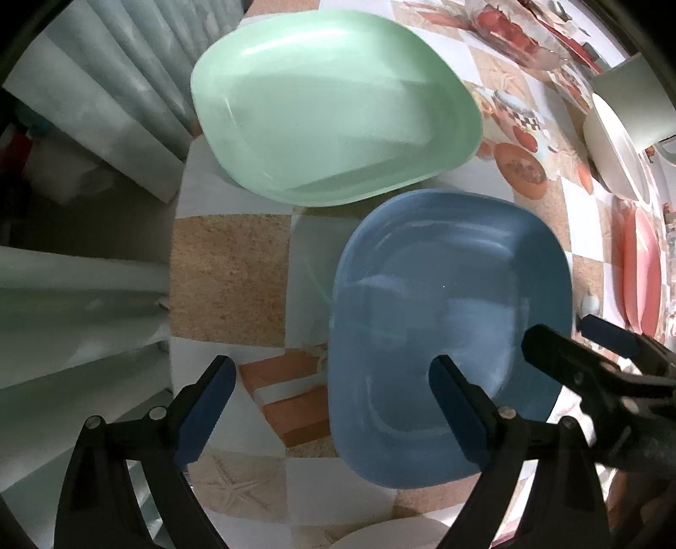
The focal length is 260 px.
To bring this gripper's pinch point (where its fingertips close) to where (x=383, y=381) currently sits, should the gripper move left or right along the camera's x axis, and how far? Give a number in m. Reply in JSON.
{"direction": "right", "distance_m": 0.023}

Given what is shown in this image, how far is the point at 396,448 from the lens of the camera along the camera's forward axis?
0.355 feet

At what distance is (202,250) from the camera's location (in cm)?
11.0

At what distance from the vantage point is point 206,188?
11.0 centimetres

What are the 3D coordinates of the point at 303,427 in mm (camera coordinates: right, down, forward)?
(-14, 67, 112)

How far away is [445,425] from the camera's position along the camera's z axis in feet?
0.375

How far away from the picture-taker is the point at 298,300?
113 millimetres

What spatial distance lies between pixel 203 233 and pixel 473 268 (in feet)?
0.435

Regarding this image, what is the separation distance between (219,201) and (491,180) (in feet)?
0.486

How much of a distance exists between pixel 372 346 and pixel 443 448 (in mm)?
71

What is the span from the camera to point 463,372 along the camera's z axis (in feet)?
0.381

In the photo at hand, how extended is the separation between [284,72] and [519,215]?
0.508ft

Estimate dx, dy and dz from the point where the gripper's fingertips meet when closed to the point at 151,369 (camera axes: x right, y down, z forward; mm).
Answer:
(-437, 162, 357)

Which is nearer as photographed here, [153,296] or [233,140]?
[233,140]

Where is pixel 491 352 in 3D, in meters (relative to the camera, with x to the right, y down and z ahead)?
(0.085, 0.035, 0.117)

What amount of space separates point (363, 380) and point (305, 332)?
3.4cm

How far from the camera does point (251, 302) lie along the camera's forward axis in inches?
4.38

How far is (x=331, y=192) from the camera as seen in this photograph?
0.112 m

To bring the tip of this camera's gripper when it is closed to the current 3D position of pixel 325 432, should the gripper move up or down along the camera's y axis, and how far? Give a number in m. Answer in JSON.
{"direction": "down", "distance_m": 0.036}

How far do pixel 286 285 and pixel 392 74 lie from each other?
0.475 ft

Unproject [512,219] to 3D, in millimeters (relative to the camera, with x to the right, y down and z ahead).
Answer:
(91, -35, 106)

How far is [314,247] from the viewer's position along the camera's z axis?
11.4 cm

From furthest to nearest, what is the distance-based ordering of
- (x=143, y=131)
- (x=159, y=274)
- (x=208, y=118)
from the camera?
(x=159, y=274) > (x=143, y=131) > (x=208, y=118)

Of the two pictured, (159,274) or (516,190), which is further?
(159,274)

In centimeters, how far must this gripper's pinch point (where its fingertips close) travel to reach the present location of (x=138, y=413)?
62.2

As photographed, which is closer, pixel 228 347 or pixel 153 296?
pixel 228 347

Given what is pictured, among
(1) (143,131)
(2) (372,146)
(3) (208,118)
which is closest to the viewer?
(3) (208,118)
